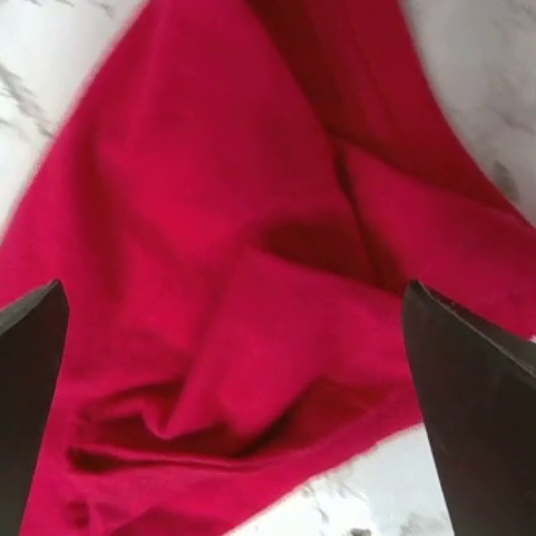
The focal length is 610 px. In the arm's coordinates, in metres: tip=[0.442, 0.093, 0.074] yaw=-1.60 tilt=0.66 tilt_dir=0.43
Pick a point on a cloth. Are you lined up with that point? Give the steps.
Cloth: pixel (244, 192)
Spot straight below the gripper: (278, 244)
Offset right in the image: about -0.011 m
Offset up in the image: about 0.016 m
Image right, in the arm's axes = (cos(yaw), sin(yaw)) = (cos(-1.60), sin(-1.60)) = (-0.029, -1.000)
Image up, in the arm's axes = (-sin(yaw), cos(yaw)) = (1.000, -0.029)
Move = offset right * image right + offset up * image up = -0.011 * (-0.029, -1.000) + 0.016 * (1.000, -0.029) = (0.016, 0.011) m
Goal = tip + move = (0.442, 0.093) + (0.016, 0.011) = (0.458, 0.104) m
Length of the move = sqrt(0.016^2 + 0.011^2) = 0.019 m
Lined up (within 0.02 m)? 0.019 < 0.02, so yes
